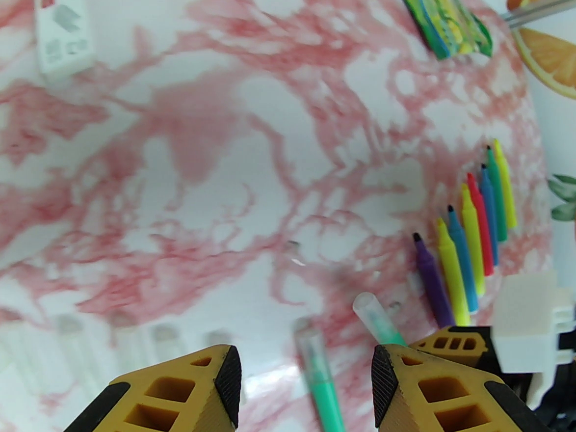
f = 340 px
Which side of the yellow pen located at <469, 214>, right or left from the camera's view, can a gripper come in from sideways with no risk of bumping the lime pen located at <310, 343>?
right
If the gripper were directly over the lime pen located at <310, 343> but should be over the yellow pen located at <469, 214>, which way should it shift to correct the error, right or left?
right
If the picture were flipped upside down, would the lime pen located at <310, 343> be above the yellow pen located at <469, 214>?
yes
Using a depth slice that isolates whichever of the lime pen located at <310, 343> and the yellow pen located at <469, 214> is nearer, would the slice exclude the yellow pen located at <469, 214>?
yes
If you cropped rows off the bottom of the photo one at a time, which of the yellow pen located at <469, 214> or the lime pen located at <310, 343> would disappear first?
the lime pen
